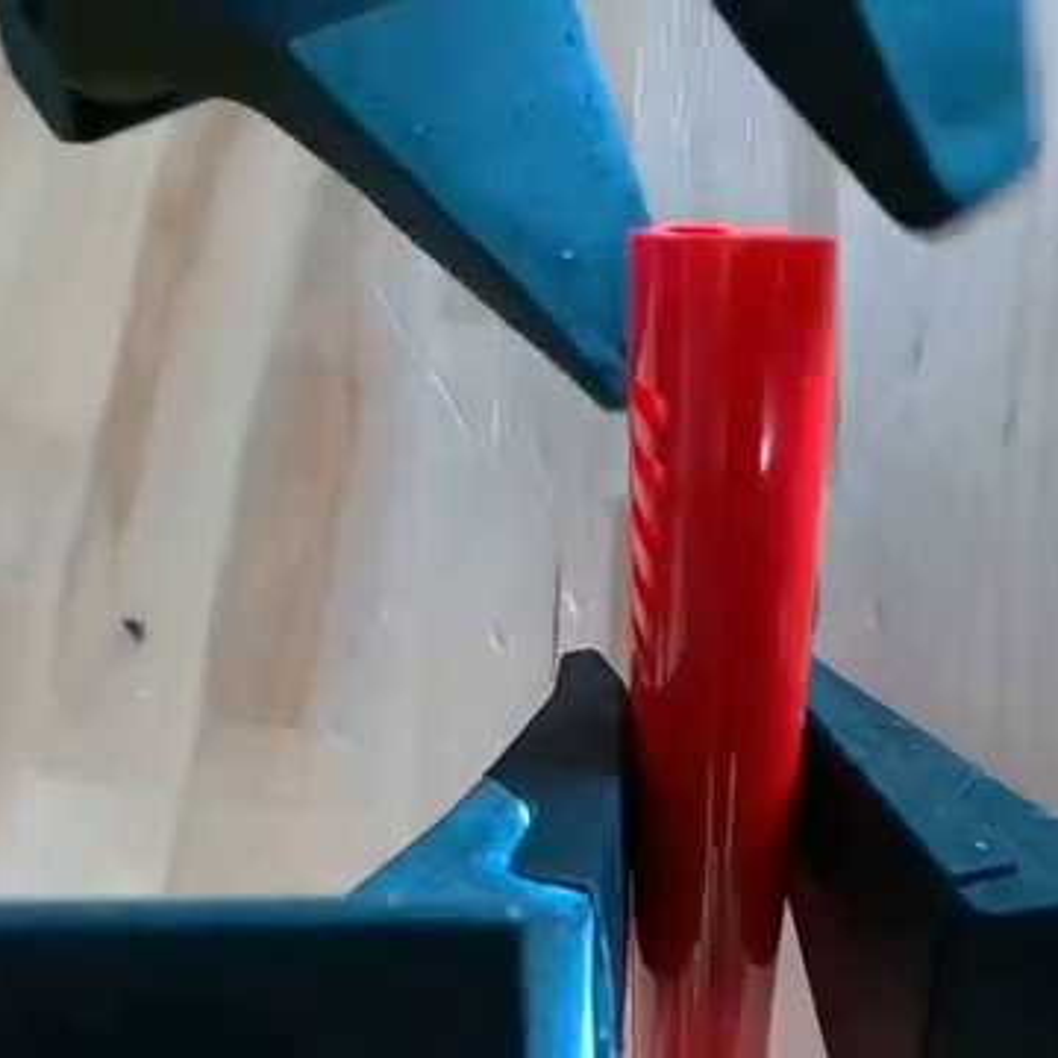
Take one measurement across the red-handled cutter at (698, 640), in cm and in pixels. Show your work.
True size ≈ 1.5 cm
Opposite edges: (633, 640), (812, 640)
Apparent size = 812 − 633 = 179 px
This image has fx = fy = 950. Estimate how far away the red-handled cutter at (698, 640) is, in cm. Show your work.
Depth = focal length × true size ÷ apparent size = 950 × 1.5 ÷ 179 = 8.0 cm
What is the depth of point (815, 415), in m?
0.075
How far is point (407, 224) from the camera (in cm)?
11.0
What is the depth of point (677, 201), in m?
0.199
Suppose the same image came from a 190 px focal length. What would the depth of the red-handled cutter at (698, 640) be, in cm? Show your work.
Depth = focal length × true size ÷ apparent size = 190 × 1.5 ÷ 179 = 1.6 cm
